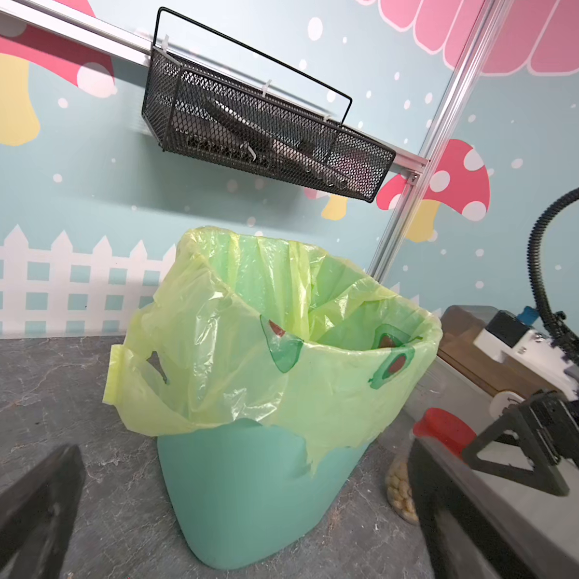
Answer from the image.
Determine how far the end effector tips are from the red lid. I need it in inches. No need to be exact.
roughly 16 in
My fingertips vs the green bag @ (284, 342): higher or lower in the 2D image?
lower
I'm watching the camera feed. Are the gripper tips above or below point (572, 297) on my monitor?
below
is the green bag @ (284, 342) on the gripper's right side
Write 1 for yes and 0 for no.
1
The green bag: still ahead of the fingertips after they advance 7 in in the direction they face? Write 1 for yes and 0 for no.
0
